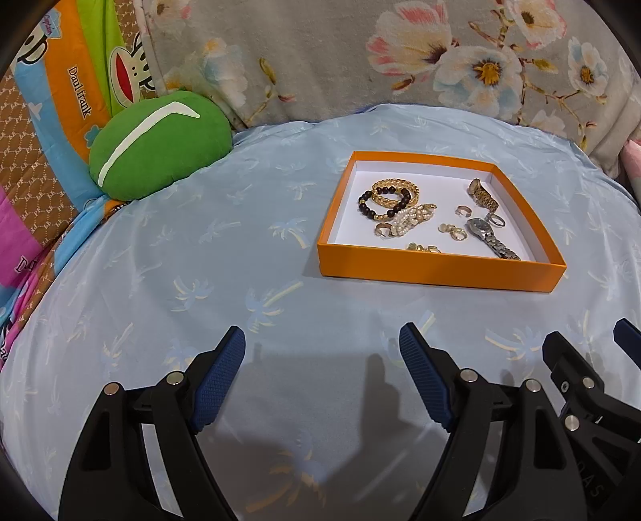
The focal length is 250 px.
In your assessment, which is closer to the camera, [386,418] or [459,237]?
[386,418]

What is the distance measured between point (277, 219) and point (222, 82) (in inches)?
17.23

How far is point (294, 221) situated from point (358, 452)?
0.219m

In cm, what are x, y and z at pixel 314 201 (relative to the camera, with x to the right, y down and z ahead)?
(-0.7, -6.9, 28.3)

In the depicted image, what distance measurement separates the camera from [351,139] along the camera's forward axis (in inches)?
15.94

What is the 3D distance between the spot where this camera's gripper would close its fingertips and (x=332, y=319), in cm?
3.3

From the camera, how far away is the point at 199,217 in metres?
0.295

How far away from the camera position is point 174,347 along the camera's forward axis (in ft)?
0.505

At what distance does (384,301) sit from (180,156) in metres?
0.485

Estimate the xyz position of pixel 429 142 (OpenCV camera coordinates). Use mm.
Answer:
(192, -207, 369)

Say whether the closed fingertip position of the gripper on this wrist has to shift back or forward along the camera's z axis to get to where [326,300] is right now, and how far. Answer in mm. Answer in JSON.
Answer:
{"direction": "forward", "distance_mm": 45}

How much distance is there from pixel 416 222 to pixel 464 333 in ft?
0.394

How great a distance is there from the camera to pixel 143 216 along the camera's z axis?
0.332 metres

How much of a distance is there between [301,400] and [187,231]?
244mm

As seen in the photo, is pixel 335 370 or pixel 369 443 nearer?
pixel 369 443

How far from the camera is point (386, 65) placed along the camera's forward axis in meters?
0.376

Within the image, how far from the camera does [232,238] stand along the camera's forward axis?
0.818 feet

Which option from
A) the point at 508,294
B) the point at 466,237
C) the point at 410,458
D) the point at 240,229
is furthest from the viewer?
the point at 240,229

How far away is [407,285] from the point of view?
17.5 cm

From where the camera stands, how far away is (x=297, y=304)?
0.176 meters

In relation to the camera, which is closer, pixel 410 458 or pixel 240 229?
pixel 410 458

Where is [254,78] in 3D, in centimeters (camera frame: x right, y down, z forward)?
(-14.9, -40.7, 42.8)

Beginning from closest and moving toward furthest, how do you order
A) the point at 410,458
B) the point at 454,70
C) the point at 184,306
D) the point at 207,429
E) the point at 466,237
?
the point at 410,458 → the point at 207,429 → the point at 184,306 → the point at 466,237 → the point at 454,70

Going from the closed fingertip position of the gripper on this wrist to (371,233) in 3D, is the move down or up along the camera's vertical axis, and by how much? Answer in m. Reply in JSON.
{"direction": "up", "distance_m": 0.059}

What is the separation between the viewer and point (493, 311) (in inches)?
5.72

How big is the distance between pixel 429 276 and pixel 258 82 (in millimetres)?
540

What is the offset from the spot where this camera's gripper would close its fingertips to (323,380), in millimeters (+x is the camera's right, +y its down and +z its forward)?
(2, 35, 1)
